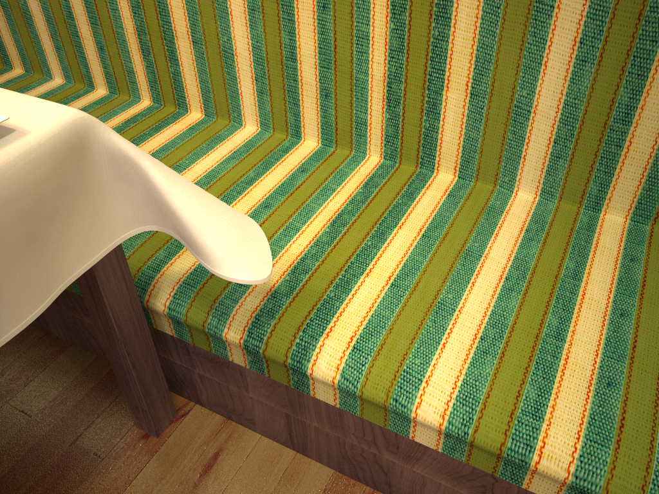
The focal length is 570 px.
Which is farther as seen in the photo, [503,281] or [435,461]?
[503,281]

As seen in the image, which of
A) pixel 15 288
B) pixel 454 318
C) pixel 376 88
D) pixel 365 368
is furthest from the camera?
pixel 376 88

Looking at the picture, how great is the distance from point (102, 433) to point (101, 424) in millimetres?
23

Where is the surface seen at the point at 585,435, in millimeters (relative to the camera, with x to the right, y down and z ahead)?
(383, 283, 854)

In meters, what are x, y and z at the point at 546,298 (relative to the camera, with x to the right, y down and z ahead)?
(0.40, 0.10, 1.07)

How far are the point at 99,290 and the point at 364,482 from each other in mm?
638

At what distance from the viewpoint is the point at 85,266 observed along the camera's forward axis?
0.90 metres

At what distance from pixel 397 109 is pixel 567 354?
0.68 m

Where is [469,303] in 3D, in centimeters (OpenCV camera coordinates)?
(26, 11, 106)

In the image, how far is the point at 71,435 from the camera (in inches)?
49.6

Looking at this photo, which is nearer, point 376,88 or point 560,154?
point 560,154

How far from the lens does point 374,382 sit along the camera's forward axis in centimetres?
96

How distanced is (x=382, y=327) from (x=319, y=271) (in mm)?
191

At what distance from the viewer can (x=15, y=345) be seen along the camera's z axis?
57.7 inches

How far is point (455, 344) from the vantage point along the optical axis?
99cm

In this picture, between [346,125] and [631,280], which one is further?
[346,125]

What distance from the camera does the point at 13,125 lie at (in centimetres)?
77

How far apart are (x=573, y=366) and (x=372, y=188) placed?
614 mm

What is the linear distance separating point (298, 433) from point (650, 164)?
897 mm

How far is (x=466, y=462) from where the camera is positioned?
941 mm

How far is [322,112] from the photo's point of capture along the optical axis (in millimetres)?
1459

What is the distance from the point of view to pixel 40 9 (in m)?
1.73

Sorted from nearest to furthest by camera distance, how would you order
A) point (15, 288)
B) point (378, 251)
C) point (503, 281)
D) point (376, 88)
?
point (15, 288)
point (503, 281)
point (378, 251)
point (376, 88)
